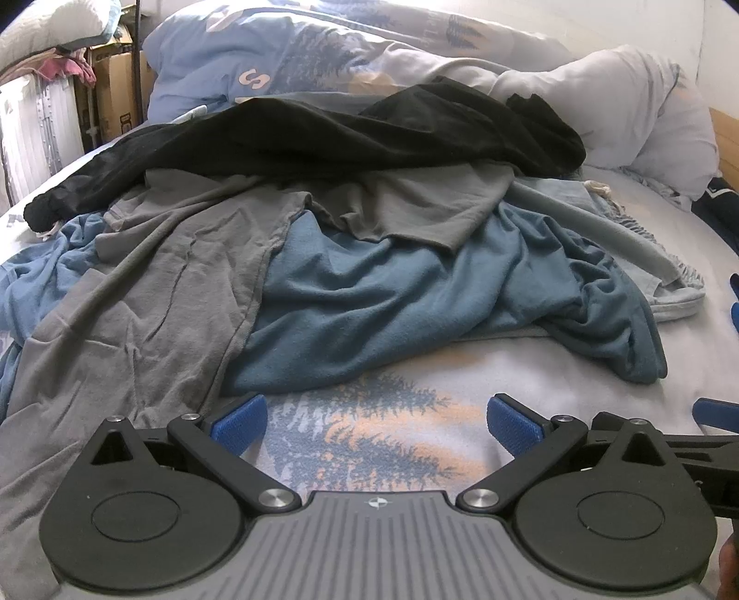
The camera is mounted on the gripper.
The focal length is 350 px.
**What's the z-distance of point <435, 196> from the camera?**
27.6 cm

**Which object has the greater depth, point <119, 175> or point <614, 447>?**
Point <119, 175>

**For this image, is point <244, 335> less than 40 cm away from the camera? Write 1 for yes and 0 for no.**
1

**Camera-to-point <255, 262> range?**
19.2 cm

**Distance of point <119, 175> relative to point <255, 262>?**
19.6 cm

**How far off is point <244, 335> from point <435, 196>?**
19.4 cm

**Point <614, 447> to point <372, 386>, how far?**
12.2 cm

